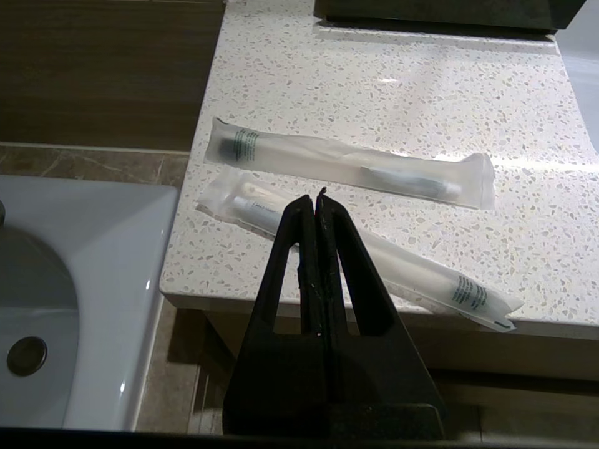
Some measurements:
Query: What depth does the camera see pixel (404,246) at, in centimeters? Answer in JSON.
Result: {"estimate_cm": 28.5}
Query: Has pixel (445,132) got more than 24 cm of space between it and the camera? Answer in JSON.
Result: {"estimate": true}
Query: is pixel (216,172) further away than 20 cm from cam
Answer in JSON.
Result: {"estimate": true}
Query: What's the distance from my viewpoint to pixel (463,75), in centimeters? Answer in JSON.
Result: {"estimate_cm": 36.9}
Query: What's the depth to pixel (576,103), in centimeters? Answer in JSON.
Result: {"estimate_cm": 35.4}
